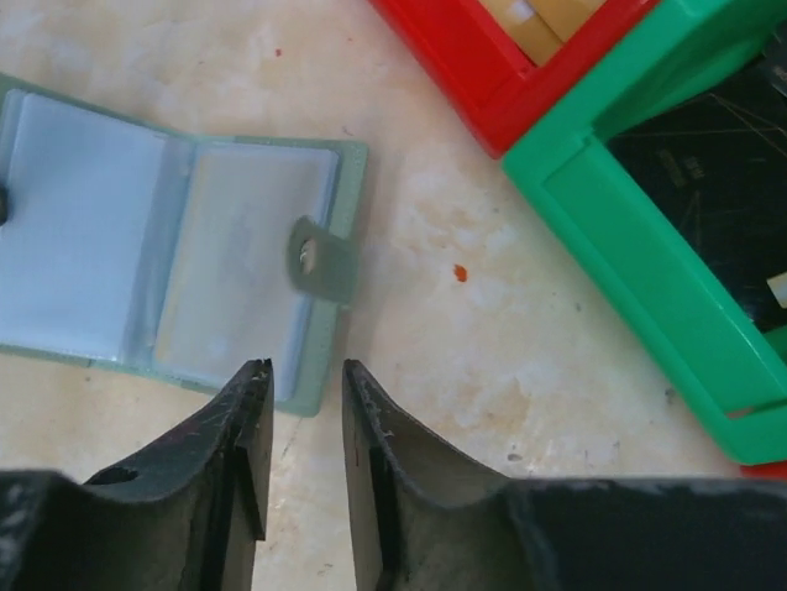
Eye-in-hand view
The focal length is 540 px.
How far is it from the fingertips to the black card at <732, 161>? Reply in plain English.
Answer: The fingertips are 6.7 in from the black card at <732, 161>.
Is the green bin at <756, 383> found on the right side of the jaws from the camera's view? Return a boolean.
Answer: True
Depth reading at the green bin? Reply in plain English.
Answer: I'd estimate 5.9 in.
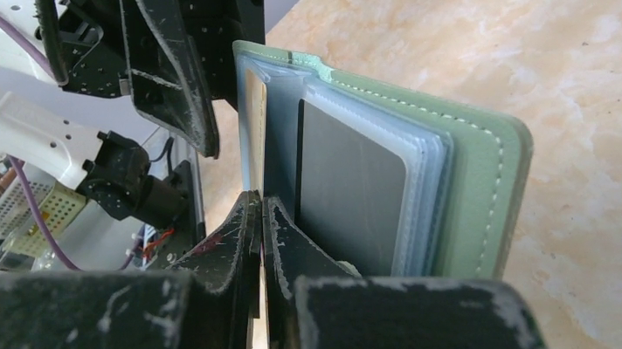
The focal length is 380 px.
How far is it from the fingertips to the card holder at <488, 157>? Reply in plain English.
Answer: The fingertips are 3.6 in from the card holder at <488, 157>.
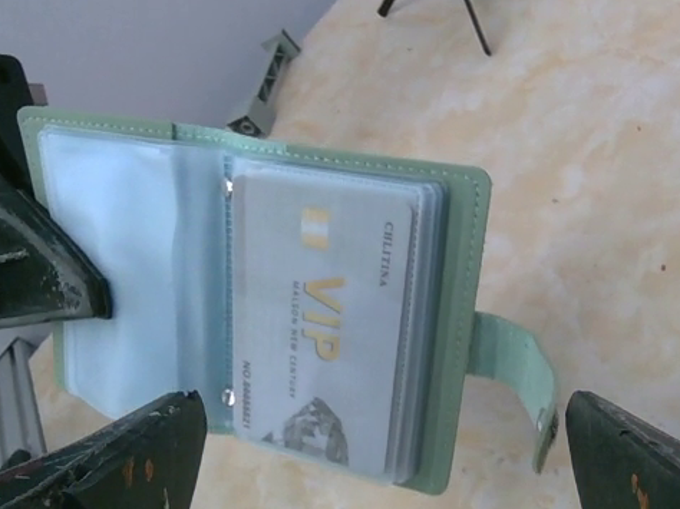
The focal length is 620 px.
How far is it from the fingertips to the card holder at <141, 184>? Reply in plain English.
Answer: The fingertips are 4.1 in from the card holder at <141, 184>.
